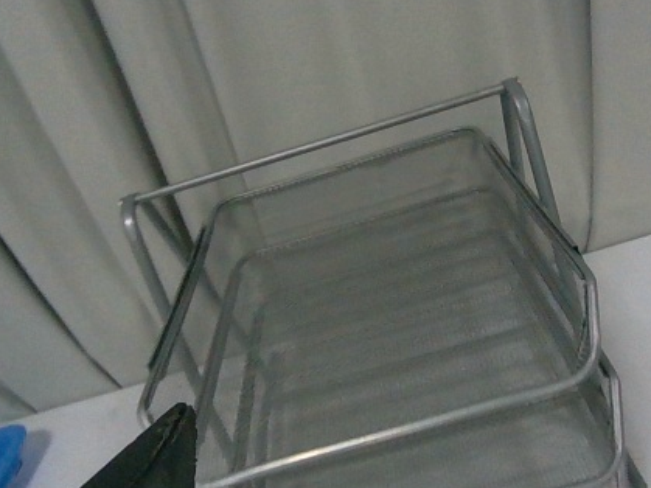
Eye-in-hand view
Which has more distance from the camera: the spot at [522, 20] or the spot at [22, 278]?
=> spot at [22, 278]
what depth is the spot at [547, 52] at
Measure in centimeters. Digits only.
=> 53.7
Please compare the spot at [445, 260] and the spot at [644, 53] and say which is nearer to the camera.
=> spot at [644, 53]
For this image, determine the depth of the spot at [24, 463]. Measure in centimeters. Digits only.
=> 67.1
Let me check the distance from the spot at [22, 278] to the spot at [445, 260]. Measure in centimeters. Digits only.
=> 43.5
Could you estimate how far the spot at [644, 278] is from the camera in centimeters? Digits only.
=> 59.4
